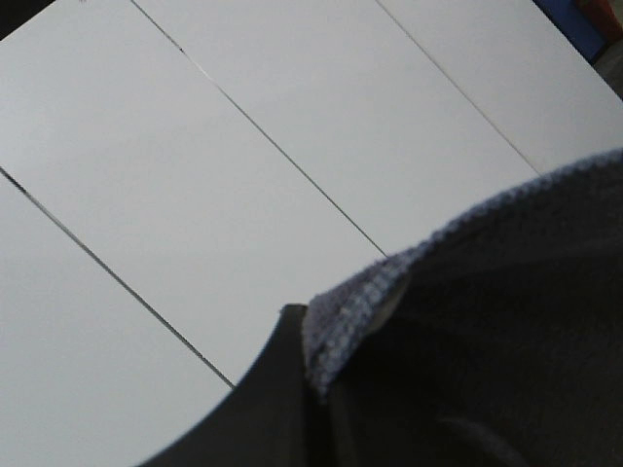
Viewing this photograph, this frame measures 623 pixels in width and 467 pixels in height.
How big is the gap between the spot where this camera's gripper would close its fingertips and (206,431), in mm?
55

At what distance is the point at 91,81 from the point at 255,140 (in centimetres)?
31.0

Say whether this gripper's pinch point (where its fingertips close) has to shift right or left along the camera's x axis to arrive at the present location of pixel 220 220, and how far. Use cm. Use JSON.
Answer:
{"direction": "left", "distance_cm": 16.9}

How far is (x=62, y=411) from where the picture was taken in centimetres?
80.6

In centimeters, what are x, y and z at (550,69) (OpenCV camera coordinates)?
(56.9, -33.8, 114.6)

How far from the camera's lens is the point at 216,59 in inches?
37.02

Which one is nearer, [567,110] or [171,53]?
[171,53]

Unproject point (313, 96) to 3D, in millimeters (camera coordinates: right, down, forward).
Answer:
(9, -237, 985)

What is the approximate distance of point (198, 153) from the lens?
0.913 meters

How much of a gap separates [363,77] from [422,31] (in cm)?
18.4

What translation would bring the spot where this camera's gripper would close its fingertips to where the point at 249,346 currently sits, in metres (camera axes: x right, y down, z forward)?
(-0.113, 0.222, 0.786)

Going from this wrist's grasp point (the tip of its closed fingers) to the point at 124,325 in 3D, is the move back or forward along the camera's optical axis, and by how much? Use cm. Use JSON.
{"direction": "forward", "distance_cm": 72.6}

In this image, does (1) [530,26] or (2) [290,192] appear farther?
(1) [530,26]

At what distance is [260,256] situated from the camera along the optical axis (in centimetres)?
92.8

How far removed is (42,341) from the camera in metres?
0.811

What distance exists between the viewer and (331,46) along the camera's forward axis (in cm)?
100.4

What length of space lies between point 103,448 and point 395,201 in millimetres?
705

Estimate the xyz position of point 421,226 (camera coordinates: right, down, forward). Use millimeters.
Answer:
(241, 30, 1032)

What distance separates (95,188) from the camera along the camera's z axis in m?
0.859

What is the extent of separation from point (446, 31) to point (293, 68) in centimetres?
37.1

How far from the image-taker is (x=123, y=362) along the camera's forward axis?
840 millimetres

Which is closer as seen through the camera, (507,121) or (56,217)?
(56,217)

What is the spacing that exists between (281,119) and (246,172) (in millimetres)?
131

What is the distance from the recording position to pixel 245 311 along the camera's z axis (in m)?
0.911

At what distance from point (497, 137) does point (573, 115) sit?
0.214m
